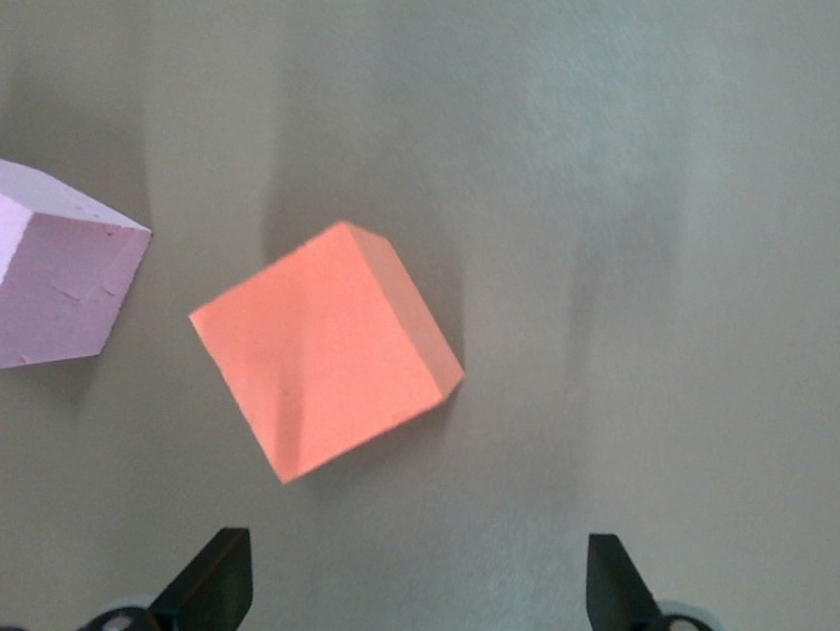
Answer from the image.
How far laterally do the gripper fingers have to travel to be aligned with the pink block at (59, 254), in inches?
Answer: left 5.1 in
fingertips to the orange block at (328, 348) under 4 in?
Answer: yes
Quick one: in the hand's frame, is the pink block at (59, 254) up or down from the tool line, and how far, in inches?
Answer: up 3.6 in
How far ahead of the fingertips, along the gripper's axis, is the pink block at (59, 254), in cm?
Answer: roughly 4.5 cm
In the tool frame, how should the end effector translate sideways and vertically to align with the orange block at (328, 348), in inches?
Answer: left 1.2 in, up 2.4 in
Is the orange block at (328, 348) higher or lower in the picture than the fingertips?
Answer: higher
